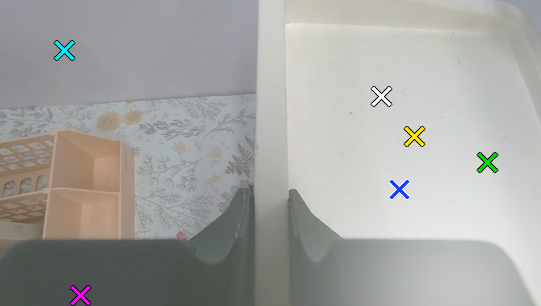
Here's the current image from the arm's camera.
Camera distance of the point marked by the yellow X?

18.1 cm

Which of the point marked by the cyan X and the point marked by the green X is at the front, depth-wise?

The point marked by the green X

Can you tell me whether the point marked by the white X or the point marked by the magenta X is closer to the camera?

The point marked by the magenta X

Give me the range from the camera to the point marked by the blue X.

16.8 cm

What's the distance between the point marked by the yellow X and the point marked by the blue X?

3.6 cm

